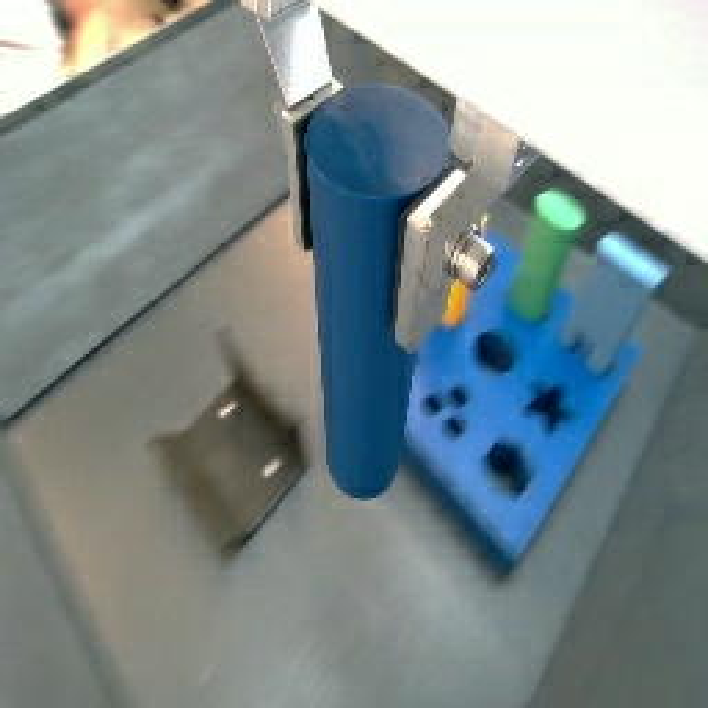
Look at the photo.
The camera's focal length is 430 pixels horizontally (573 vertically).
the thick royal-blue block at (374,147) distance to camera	4.6 in
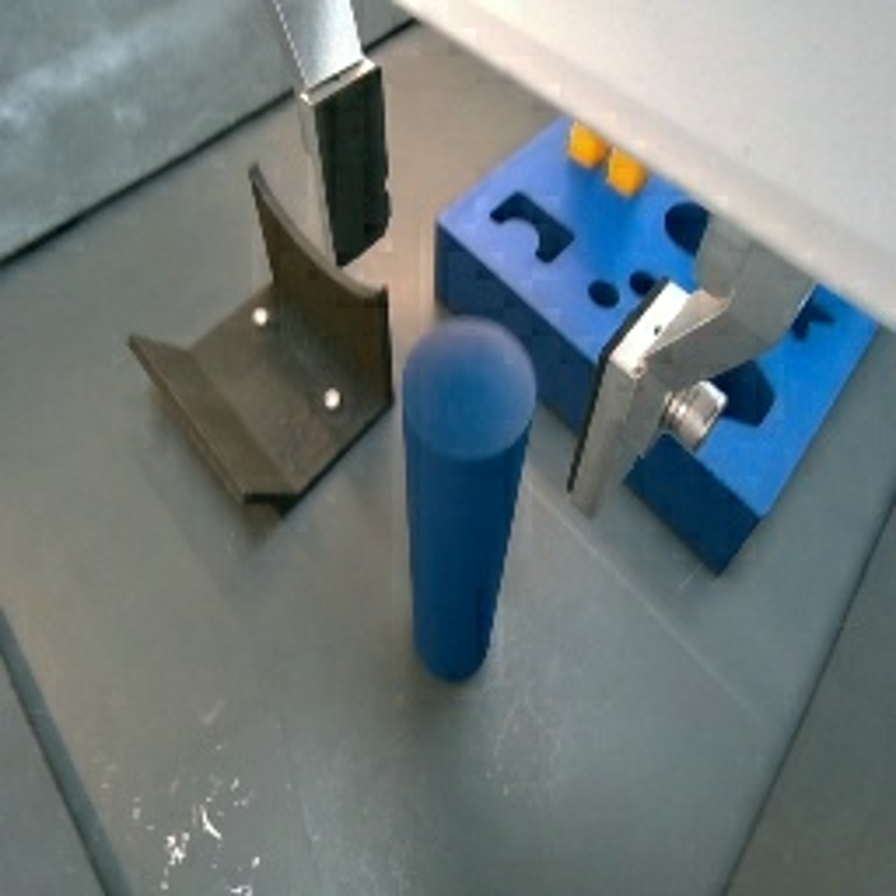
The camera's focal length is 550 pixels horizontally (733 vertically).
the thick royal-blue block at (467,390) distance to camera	6.4 in
